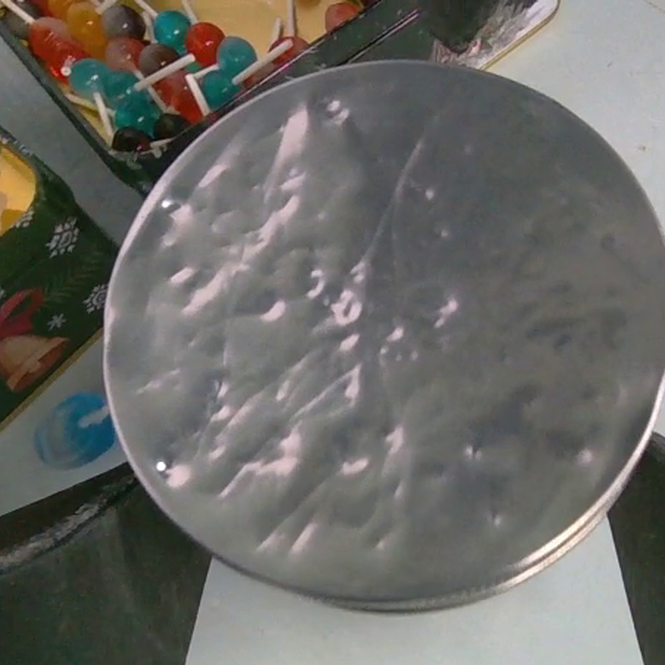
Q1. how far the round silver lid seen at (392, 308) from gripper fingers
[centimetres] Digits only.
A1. 6.8

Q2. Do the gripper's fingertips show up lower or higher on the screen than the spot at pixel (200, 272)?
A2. lower

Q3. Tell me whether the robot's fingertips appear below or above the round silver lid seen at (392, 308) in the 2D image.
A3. below

